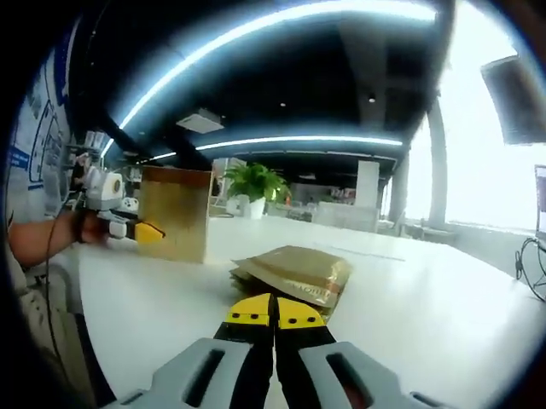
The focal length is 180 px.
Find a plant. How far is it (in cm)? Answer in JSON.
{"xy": [252, 181], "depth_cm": 93.8}
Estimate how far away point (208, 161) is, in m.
5.75
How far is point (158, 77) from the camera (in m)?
1.91
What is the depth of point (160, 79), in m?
1.87
